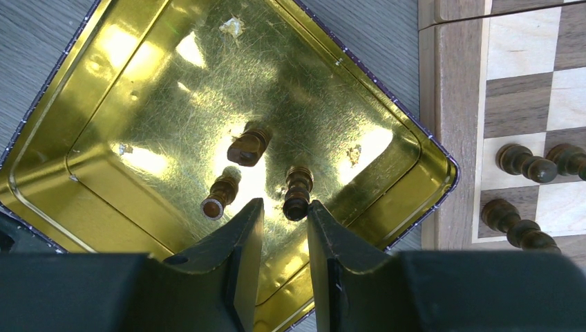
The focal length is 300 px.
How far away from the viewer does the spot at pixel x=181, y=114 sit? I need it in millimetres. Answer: 181 mm.
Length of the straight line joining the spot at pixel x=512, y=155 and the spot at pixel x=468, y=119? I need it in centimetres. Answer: 2.8 cm.
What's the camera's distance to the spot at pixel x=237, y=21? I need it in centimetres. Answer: 16.3 cm.
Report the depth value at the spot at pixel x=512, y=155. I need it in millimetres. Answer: 148 mm.
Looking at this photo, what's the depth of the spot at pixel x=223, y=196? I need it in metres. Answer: 0.175 m.
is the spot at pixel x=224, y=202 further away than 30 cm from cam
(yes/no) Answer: No.
